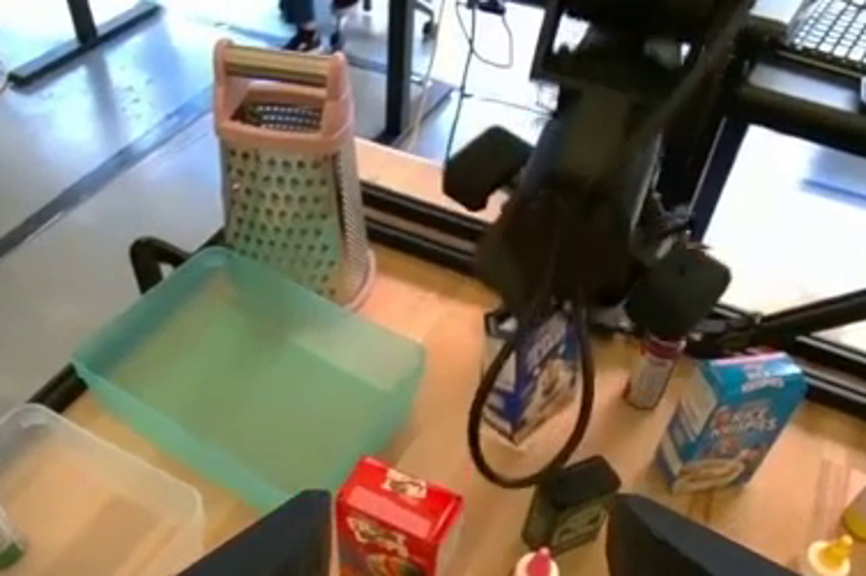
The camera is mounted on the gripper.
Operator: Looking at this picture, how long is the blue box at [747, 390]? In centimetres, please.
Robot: approx. 13.7 cm
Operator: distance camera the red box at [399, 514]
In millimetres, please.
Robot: approx. 467 mm
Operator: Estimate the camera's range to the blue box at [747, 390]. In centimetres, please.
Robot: approx. 54.3 cm
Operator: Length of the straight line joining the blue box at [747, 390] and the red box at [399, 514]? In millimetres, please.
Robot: approx. 276 mm
